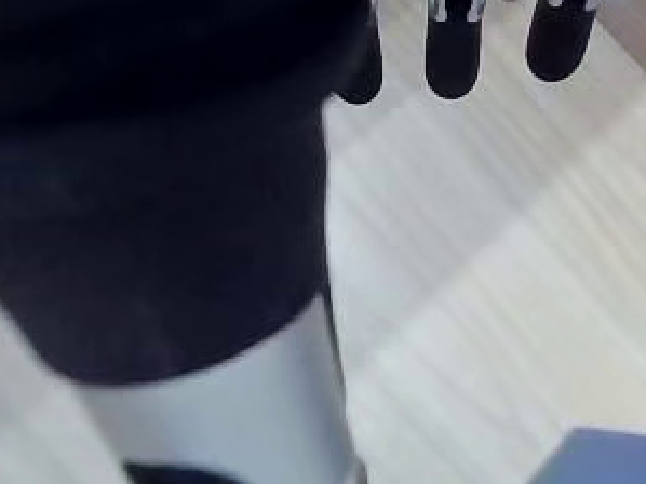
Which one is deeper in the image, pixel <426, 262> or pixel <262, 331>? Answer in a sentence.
I'd go with pixel <426, 262>.
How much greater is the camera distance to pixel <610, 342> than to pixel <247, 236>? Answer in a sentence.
Pixel <610, 342> is 29.9 centimeters farther back.
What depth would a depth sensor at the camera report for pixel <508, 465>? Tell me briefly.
About 33.3 centimeters from the camera.
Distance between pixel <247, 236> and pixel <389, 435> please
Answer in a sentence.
I get 29.0 centimeters.
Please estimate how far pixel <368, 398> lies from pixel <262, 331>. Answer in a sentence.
My estimate is 27.9 centimeters.
